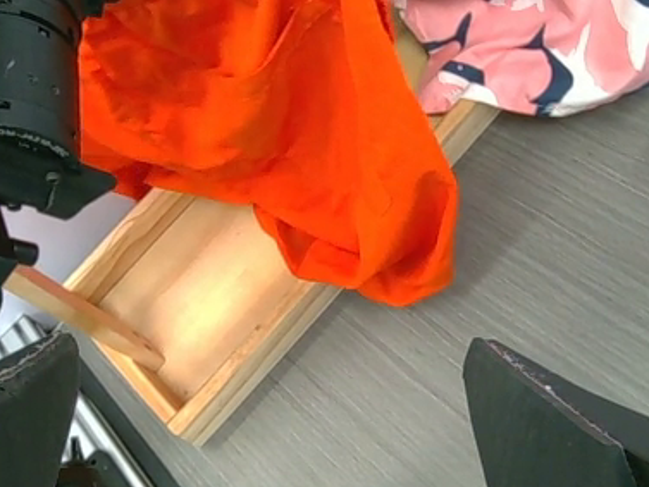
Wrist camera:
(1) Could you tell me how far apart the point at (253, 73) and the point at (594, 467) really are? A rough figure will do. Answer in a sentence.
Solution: It comes to 35 cm.
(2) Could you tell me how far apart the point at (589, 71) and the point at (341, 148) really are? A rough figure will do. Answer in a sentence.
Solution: It comes to 28 cm.
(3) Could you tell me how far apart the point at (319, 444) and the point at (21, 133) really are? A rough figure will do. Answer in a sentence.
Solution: It comes to 46 cm.
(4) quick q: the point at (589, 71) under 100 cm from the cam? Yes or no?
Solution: Yes.
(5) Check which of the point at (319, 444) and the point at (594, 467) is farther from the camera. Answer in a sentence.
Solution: It would be the point at (319, 444).
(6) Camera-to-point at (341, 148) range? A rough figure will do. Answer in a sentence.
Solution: The camera is 48 cm from the point at (341, 148).
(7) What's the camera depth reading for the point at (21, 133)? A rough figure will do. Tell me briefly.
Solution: Maybe 22 cm.
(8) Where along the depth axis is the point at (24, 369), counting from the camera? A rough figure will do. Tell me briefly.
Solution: 12 cm or so.
